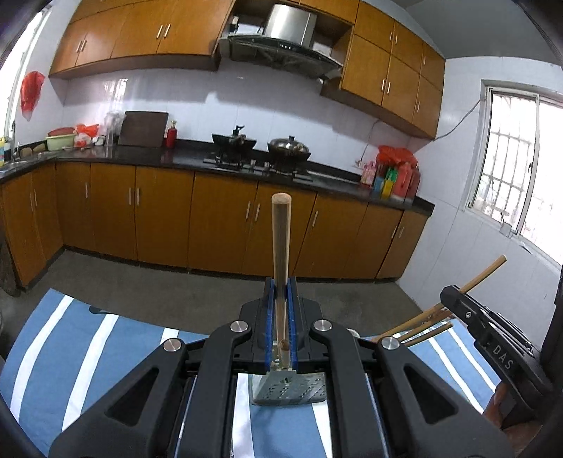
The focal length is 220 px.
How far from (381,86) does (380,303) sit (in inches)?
70.84

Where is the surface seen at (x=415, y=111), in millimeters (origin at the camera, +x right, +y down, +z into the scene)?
(1204, -1043, 1460)

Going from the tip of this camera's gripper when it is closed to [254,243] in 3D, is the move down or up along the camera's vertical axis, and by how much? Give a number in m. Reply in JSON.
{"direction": "down", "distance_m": 0.064}

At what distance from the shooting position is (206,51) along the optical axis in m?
1.009

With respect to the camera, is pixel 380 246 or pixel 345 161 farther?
pixel 345 161

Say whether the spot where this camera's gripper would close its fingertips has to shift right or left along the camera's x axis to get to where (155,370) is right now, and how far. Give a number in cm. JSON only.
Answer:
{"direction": "left", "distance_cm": 3.8}

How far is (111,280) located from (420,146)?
9.693ft

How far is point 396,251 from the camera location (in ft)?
5.786

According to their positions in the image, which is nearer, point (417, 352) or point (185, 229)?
point (417, 352)

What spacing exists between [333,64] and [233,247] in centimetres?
144.0

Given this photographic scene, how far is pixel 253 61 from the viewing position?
135.2 cm

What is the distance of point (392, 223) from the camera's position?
1.620 m

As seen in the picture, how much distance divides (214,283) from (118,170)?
1005mm

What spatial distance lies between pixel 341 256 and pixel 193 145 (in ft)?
4.876

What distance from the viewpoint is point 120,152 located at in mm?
1157

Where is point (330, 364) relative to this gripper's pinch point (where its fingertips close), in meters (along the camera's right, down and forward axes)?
(0.016, 0.008, -0.074)

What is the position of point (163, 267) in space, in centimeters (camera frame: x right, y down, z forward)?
(-86.1, 28.9, 142.0)

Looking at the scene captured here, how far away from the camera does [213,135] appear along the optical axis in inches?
52.16

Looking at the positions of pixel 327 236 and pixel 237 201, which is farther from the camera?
pixel 327 236

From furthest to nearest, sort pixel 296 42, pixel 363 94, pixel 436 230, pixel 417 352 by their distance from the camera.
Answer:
pixel 436 230 > pixel 363 94 > pixel 296 42 > pixel 417 352

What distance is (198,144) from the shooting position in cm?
158.7

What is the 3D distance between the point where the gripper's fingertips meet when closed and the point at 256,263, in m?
1.407

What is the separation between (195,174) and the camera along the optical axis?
116.9 centimetres

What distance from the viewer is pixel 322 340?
0.067 metres

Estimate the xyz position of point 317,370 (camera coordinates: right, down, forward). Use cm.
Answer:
(1.2, 4.8, 6.1)

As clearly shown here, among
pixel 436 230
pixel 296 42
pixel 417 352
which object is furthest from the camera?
pixel 436 230

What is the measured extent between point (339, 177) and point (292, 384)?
1.945 m
